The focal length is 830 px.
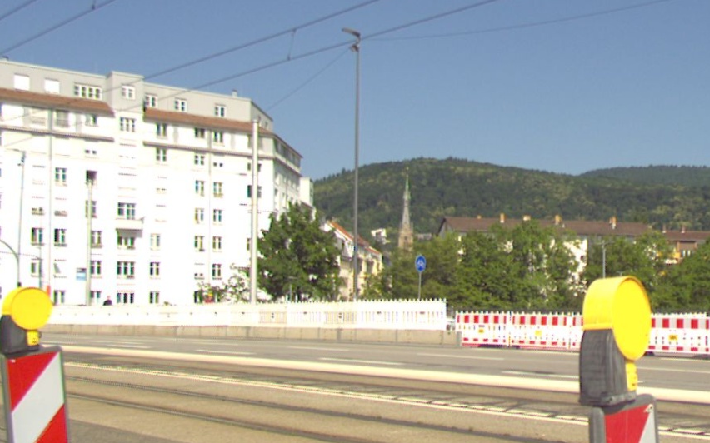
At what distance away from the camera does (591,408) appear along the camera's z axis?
29.3 feet

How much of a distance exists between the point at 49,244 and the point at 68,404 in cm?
7625

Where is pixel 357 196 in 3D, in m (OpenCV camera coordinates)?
(0.21, -0.98, 34.88)

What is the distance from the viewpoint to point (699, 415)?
27.3ft

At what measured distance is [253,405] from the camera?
9.94m

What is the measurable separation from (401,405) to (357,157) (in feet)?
85.6

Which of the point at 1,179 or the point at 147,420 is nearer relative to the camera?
the point at 147,420

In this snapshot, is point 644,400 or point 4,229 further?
point 4,229

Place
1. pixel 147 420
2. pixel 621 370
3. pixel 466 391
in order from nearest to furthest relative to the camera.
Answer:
pixel 147 420, pixel 466 391, pixel 621 370

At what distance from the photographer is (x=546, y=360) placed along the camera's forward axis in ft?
66.8

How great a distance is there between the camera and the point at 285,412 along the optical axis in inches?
357

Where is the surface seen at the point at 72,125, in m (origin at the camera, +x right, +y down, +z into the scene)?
(-26.19, -8.66, 84.50)

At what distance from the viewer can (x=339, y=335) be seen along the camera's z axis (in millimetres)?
29900

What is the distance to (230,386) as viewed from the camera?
11.9 metres

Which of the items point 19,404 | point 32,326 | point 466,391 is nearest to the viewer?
point 19,404

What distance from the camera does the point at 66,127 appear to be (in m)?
84.2

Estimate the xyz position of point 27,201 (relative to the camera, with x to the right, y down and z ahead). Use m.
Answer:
(-29.52, -1.60, 82.08)

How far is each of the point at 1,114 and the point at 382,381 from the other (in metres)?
76.7

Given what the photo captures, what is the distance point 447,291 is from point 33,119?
1627 inches

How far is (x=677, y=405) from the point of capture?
29.4ft

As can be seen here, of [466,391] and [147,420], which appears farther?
[466,391]

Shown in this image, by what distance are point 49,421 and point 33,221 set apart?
7760 cm

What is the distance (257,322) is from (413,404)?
2531 centimetres
